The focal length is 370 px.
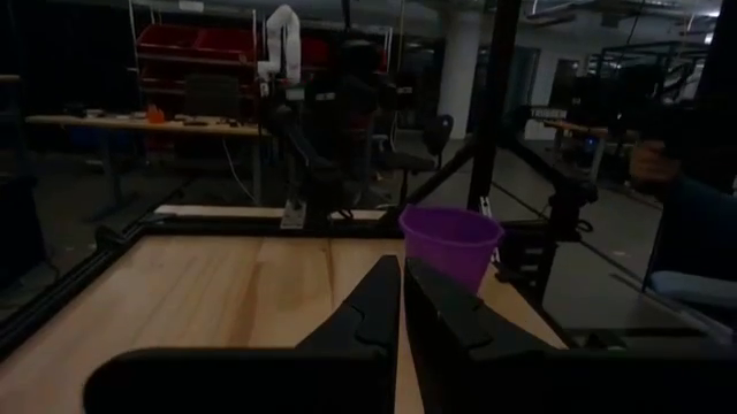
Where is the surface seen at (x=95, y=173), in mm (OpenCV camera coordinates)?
(-3022, -411, 4042)

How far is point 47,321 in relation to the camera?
502 mm

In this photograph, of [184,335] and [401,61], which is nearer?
[184,335]

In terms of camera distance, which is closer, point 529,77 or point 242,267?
point 242,267

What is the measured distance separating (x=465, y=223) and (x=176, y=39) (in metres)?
4.400

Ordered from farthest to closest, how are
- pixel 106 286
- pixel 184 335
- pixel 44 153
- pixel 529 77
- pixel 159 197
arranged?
pixel 529 77
pixel 44 153
pixel 159 197
pixel 106 286
pixel 184 335

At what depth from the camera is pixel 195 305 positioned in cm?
56.1

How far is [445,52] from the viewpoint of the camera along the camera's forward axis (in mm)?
5085

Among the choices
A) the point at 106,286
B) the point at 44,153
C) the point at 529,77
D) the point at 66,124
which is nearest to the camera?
the point at 106,286

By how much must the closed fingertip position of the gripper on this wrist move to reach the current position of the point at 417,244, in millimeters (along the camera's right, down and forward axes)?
(58, 31, 442)

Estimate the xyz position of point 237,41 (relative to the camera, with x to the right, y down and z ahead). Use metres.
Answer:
(-1.436, -1.819, 3.993)

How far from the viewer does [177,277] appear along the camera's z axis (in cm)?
63.2

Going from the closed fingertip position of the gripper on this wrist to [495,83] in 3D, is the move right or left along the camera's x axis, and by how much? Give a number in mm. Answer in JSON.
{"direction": "right", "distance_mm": 245}

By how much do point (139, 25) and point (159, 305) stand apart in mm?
4743

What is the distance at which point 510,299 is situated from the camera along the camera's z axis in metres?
0.642

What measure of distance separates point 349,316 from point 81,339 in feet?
1.868

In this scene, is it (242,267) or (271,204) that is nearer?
(242,267)

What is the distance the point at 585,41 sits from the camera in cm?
510.0

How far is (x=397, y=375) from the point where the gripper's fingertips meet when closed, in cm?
39.3

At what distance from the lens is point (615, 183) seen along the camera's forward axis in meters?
5.108

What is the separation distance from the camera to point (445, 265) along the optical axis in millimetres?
540

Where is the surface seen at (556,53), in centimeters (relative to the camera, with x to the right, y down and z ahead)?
(259.1, -219.6, 516.4)

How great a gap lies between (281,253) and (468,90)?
197.20 inches

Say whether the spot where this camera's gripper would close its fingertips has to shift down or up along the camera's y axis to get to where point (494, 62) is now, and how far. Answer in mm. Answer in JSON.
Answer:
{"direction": "up", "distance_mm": 319}

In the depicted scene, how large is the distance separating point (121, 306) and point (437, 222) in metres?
0.513

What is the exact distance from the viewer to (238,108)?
3.473 meters

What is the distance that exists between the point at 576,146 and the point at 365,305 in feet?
18.394
